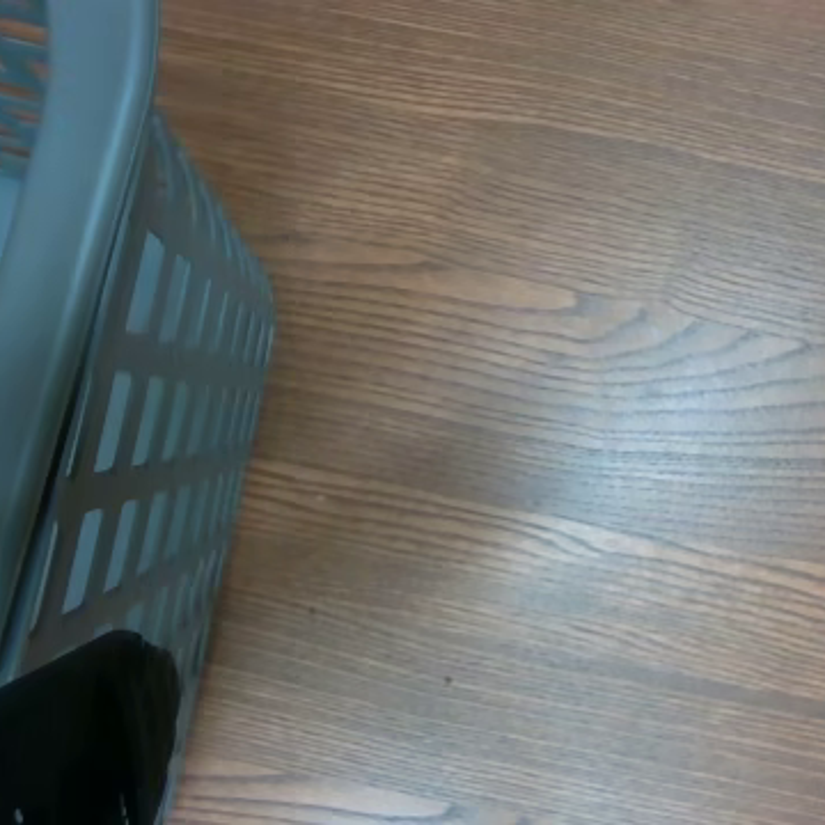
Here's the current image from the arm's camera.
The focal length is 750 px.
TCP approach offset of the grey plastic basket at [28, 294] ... 4.1 centimeters
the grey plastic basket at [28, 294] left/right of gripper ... left
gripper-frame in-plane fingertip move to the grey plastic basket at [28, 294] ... left 7.6 centimeters / up 3.8 centimeters
